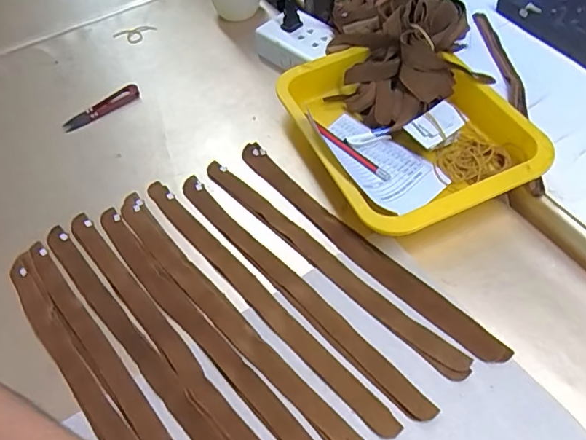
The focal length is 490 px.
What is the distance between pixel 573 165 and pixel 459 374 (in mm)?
255

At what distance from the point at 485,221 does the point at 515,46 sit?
271 mm

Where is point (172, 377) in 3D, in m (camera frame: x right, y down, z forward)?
(-0.097, 0.126, 0.391)

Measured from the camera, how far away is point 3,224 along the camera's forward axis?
20.79 inches

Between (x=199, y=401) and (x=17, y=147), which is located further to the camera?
(x=17, y=147)

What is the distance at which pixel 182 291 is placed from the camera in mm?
436

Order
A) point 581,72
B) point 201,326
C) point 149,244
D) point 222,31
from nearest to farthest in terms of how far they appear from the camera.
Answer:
point 201,326, point 149,244, point 581,72, point 222,31

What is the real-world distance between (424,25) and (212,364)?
0.402 meters

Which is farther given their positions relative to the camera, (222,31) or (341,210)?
(222,31)

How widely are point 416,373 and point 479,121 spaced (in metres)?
0.283

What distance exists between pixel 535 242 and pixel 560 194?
0.186ft

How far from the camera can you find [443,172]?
494 mm

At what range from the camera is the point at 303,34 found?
608 millimetres

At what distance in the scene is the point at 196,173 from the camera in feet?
1.725

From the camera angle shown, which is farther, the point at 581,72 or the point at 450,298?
the point at 581,72

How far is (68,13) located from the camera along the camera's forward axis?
31.24 inches

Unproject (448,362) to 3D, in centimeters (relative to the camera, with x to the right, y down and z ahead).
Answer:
(12.2, 11.1, 38.4)

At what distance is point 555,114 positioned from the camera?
53.6cm

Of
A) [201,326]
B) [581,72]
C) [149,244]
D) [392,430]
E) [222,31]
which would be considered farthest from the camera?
[222,31]

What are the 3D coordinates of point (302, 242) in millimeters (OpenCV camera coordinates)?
(9, 22, 466)

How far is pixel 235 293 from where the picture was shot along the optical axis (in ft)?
1.419

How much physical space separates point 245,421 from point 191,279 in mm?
137

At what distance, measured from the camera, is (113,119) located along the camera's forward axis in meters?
0.590
